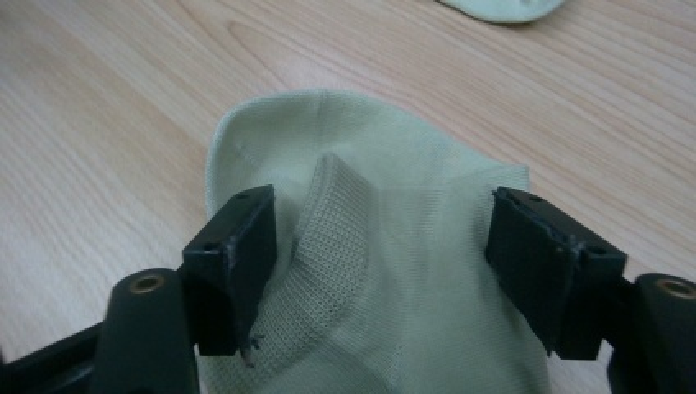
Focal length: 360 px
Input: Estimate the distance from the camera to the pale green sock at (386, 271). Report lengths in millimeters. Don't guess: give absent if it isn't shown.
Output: 87 millimeters
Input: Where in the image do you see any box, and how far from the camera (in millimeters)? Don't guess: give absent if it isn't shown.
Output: absent
